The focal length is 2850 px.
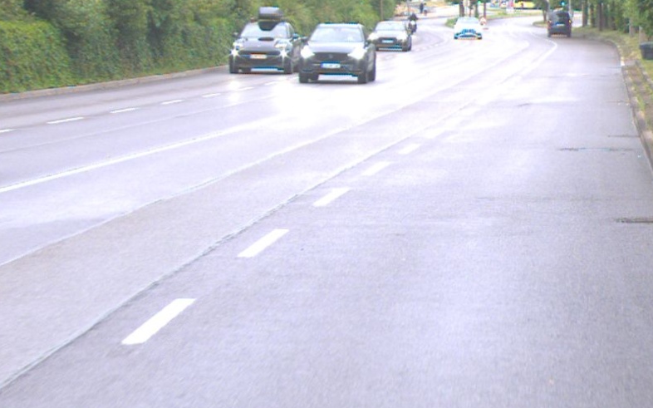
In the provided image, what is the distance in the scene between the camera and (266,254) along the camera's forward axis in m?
20.2

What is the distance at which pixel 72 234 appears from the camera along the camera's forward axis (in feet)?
71.5

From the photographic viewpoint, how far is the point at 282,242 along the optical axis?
21.2 m

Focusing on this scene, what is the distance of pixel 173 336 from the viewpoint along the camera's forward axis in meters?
14.7

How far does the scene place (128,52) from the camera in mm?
73496
